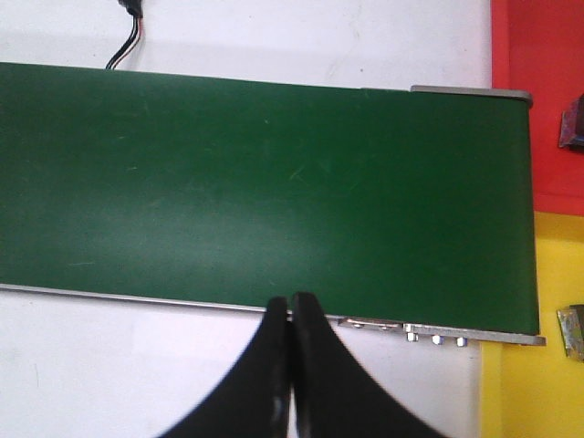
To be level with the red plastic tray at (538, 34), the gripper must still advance 315 millimetres.
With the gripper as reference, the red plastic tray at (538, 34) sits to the right.
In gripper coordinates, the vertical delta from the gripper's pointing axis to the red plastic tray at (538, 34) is 75 millimetres up.
